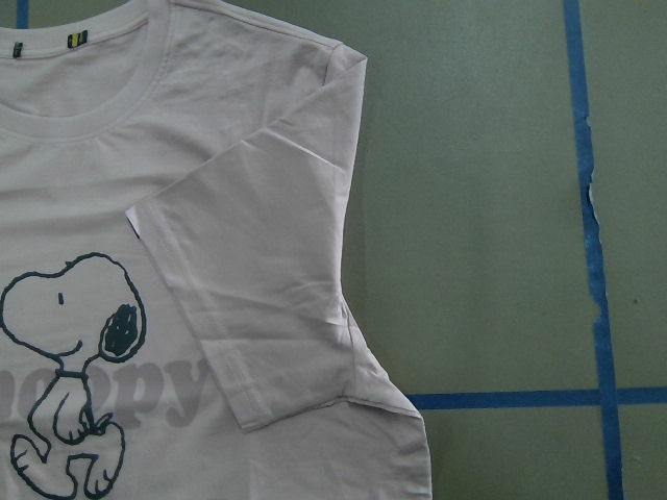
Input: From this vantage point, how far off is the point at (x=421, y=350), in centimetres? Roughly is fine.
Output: Approximately 31 cm.
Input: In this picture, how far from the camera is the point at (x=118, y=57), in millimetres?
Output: Approximately 357 mm.
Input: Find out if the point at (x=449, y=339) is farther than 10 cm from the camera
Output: Yes.
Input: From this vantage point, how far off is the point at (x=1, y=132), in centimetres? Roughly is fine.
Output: Approximately 36 cm.
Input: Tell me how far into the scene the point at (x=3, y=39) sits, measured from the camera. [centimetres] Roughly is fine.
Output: Approximately 37 cm.
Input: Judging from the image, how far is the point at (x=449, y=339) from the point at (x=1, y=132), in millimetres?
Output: Approximately 362 mm.
